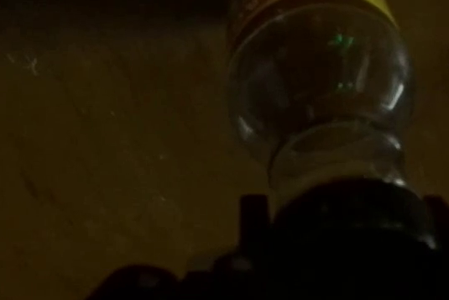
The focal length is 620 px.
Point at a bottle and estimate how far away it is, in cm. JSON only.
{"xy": [321, 68], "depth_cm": 17.8}
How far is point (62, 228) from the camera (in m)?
0.41
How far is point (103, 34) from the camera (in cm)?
31.8
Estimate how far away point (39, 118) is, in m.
0.35
